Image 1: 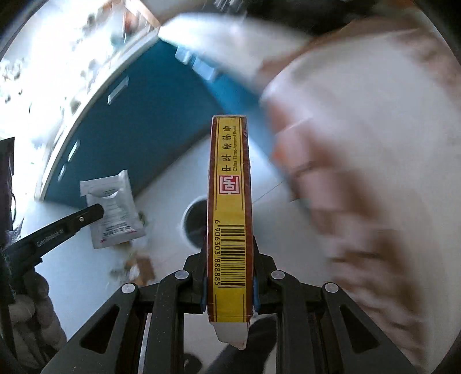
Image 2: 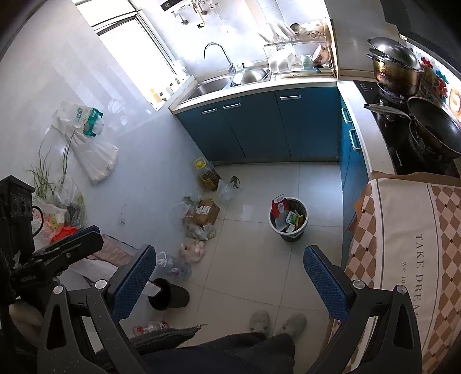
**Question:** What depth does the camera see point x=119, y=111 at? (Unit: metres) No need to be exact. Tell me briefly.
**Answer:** The camera sees point x=119, y=111 at a depth of 0.89 metres.

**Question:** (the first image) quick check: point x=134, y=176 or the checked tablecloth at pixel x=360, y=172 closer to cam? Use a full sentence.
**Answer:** Depth-wise, of point x=134, y=176 and the checked tablecloth at pixel x=360, y=172, the nearer is the checked tablecloth at pixel x=360, y=172.

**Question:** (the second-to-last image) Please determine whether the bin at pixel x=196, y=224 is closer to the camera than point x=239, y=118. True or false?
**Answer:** false

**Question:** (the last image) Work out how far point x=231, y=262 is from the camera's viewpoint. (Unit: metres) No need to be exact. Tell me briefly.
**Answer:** The distance from the camera to point x=231, y=262 is 1.26 metres.

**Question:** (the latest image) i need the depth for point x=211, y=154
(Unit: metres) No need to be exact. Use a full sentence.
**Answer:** Relative to the camera, point x=211, y=154 sits at a depth of 1.74 metres.

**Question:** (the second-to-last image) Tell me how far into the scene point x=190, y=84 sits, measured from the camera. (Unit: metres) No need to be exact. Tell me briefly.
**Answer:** Point x=190, y=84 appears at a camera distance of 0.76 metres.

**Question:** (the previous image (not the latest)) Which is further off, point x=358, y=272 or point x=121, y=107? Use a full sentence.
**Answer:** Of point x=358, y=272 and point x=121, y=107, the camera is farther from point x=121, y=107.

